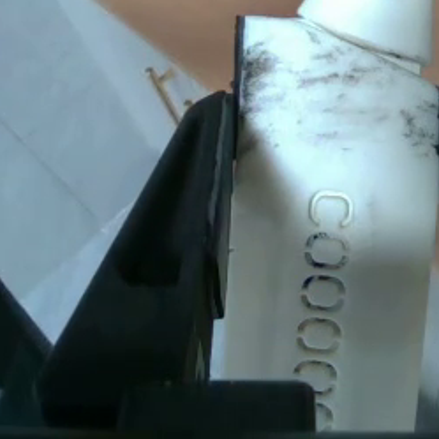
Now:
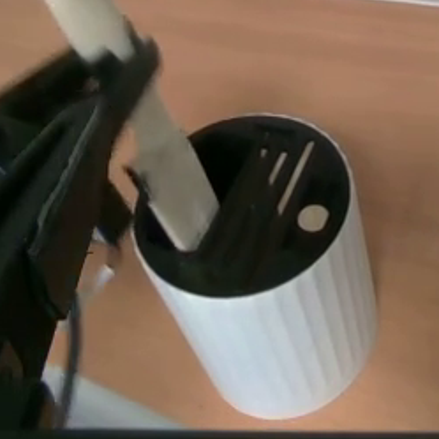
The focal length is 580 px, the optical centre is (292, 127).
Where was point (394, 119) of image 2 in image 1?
out of view
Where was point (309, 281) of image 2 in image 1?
out of view
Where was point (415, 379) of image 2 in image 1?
out of view
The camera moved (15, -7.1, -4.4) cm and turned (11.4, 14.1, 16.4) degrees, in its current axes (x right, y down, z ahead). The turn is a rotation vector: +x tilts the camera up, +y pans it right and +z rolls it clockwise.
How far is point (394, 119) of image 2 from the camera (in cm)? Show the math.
In image 1: out of view, so can't triangulate
Depth ≈ 68.5 cm
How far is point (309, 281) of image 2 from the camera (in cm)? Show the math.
In image 1: out of view, so can't triangulate
Depth ≈ 35.8 cm
